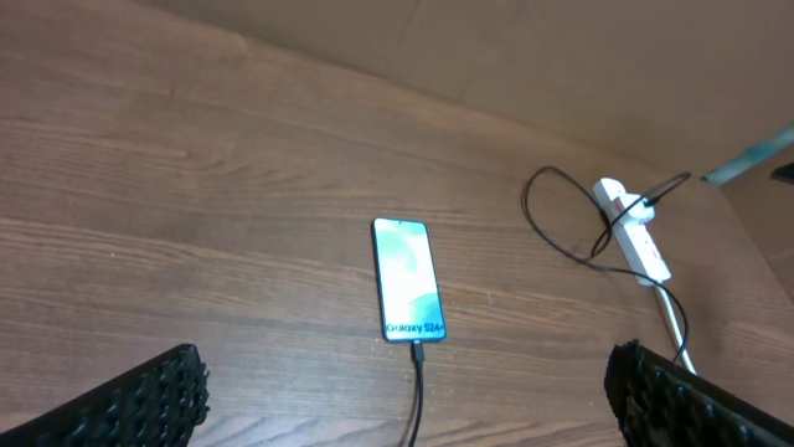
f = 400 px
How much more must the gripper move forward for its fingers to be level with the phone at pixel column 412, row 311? 301 mm
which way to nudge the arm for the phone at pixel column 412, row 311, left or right right
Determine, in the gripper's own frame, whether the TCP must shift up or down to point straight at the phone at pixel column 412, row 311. down
